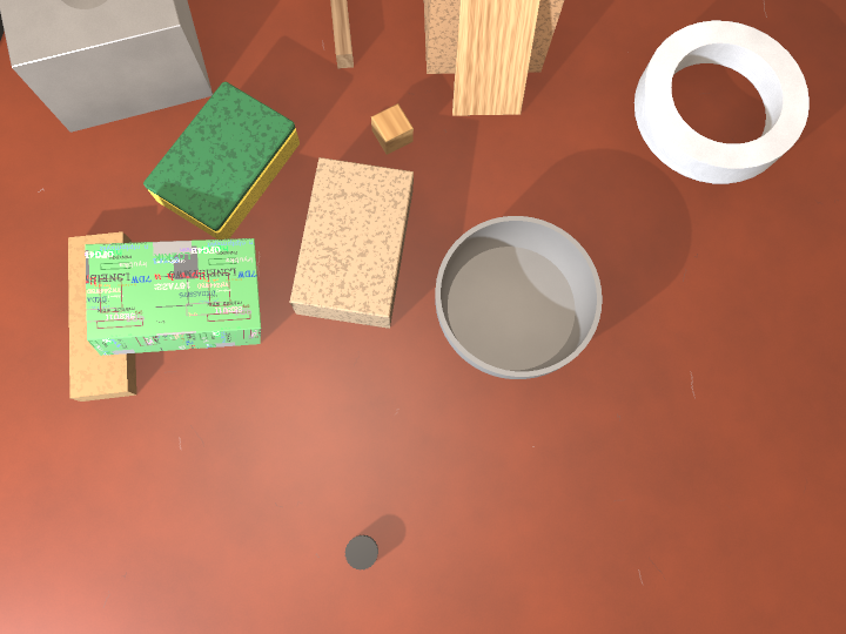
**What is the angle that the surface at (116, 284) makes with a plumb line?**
78 degrees.

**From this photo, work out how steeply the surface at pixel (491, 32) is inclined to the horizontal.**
72 degrees.

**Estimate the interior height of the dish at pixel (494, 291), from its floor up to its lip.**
1.2 in.

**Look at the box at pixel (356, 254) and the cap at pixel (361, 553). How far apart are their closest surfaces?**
5.0 in.

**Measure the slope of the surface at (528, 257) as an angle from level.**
1 degree.

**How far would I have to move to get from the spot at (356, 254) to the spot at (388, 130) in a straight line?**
3.6 in.

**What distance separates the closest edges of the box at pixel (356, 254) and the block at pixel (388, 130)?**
0.9 in.

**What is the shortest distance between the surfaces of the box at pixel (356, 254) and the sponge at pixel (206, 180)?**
1.1 in.

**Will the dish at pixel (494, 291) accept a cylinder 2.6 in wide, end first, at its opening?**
Yes.

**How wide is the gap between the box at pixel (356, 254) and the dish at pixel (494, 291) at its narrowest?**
1.0 in.

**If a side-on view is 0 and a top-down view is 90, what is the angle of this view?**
76 degrees.

